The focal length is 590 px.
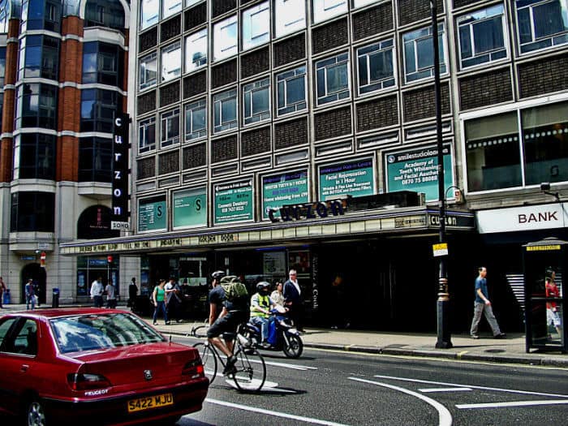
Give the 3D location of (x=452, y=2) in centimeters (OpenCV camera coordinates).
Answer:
(492, -614, 1711)

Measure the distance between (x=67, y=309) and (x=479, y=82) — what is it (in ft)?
43.2

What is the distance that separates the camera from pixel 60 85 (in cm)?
4144

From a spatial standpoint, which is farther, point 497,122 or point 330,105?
point 330,105

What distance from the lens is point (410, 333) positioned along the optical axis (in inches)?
637

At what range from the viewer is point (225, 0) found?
24359 millimetres

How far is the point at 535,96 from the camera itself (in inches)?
598

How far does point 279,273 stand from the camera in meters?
21.4

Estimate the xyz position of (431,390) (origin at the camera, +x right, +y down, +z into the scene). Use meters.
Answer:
(2.08, 2.51, 8.27)

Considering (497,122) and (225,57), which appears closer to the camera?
(497,122)

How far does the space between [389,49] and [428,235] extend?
239 inches

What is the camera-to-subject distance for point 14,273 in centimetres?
3903

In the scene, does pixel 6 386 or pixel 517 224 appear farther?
pixel 517 224

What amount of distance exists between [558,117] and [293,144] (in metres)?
8.89

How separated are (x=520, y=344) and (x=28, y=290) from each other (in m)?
27.0

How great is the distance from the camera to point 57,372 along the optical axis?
222 inches

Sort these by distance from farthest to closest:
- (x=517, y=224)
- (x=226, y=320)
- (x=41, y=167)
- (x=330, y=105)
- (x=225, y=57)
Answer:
1. (x=41, y=167)
2. (x=225, y=57)
3. (x=330, y=105)
4. (x=517, y=224)
5. (x=226, y=320)

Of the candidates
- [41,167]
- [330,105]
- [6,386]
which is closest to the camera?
[6,386]

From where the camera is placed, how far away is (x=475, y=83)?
16375 millimetres

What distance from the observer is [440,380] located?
9.14m

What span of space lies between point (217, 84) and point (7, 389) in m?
19.3

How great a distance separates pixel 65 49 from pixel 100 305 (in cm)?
2283

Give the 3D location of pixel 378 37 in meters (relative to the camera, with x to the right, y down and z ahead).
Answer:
(3.01, -5.58, 18.64)
